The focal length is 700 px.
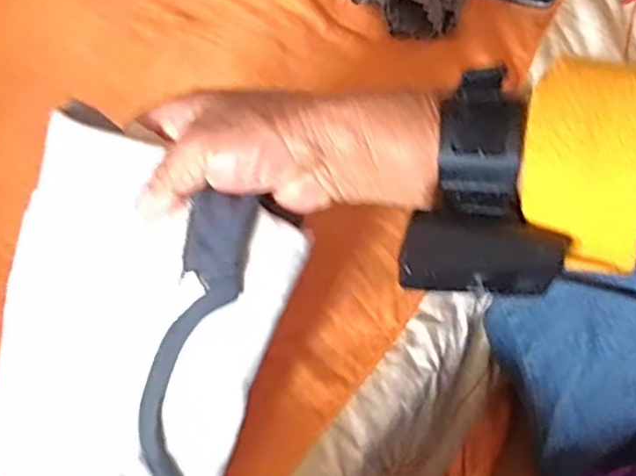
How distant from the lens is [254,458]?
49.3 cm

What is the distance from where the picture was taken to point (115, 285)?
1.222 feet

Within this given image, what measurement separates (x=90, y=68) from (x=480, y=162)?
0.422 m

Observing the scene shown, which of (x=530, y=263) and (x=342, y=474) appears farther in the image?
(x=342, y=474)

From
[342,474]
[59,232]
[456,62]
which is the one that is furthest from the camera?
[456,62]

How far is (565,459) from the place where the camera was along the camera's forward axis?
0.413 meters

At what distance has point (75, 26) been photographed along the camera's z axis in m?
0.632

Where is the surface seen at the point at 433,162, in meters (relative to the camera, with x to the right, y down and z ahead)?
(0.052, -0.034, 0.309)

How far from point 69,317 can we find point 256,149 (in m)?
0.157

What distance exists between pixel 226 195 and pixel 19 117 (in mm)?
340

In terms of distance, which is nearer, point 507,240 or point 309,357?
point 507,240

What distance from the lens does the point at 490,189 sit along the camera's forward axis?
12.09 inches

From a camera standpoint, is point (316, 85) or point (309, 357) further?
point (316, 85)

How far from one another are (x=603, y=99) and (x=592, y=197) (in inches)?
1.62

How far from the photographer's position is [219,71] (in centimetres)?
58.5

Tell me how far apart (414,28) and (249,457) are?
34.7 centimetres

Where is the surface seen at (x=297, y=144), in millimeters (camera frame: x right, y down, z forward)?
(-8, -43, 318)

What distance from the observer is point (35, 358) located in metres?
0.419

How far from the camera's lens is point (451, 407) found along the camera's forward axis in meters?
0.535

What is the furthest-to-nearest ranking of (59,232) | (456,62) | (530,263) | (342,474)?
(456,62), (342,474), (59,232), (530,263)

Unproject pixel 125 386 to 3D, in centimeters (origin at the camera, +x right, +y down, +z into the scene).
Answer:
(-10.4, 8.1, 39.6)

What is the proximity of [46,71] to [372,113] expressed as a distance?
0.408 metres

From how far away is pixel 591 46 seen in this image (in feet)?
1.821
